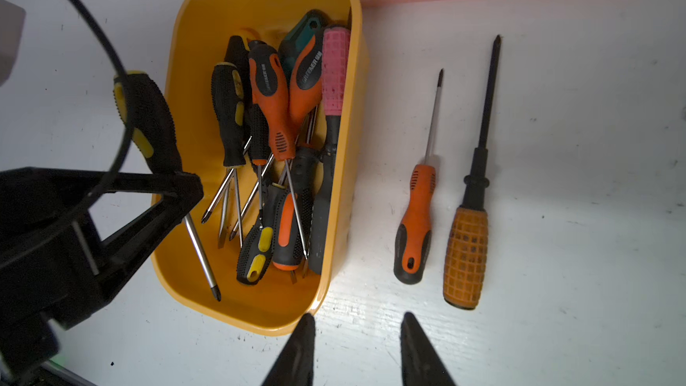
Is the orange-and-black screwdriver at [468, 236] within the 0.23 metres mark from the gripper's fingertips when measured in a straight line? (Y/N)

Y.

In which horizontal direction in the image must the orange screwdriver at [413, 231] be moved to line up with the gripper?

Left.

